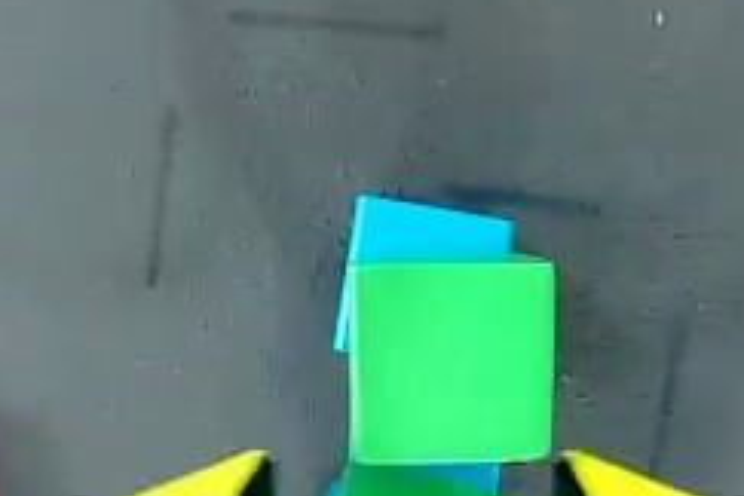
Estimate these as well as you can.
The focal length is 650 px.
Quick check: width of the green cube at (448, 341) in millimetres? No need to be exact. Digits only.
28
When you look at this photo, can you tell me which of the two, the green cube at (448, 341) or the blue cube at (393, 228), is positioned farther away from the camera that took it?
blue cube
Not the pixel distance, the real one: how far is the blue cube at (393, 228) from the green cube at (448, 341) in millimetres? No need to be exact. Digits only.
32
